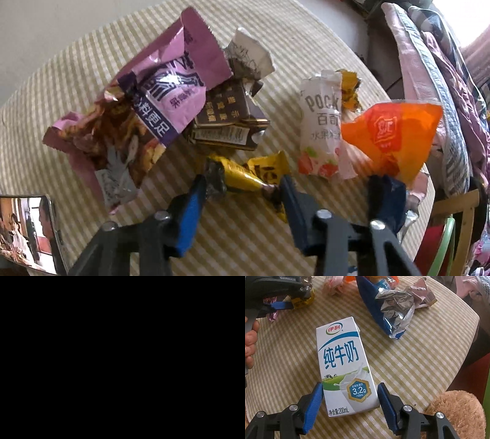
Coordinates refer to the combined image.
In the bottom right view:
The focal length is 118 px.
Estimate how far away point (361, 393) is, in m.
0.106
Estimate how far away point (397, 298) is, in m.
0.141
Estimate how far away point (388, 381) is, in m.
0.139
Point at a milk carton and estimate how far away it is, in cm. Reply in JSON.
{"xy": [344, 365], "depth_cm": 11.9}
